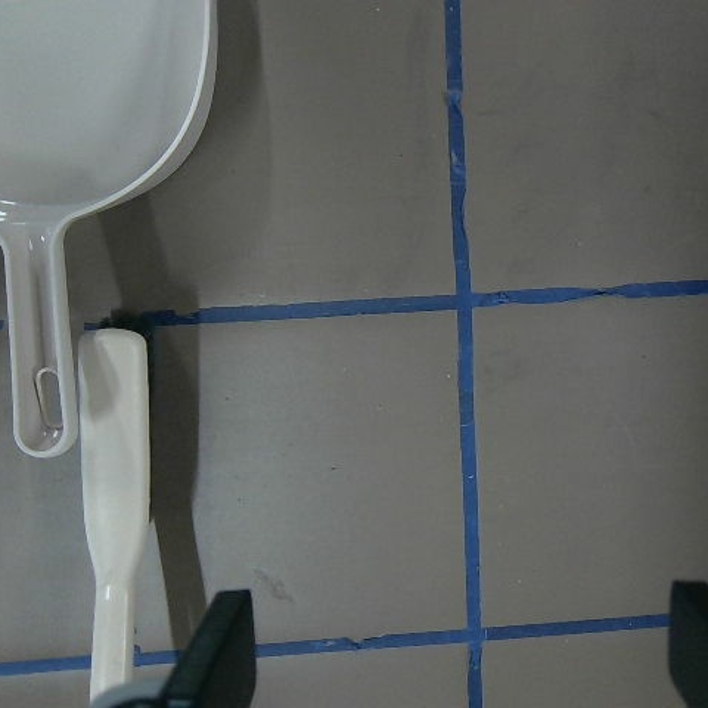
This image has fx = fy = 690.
(1) Depth estimate for the handle at x=34, y=257, please. Measure in inches. Just the number.
Solution: 14.8
(2) how much sideways and how much vertical for the gripper to target the handle at x=34, y=257
Measure in inches. Just the number. Positive means right and down.
Solution: (-8.5, -3.4)
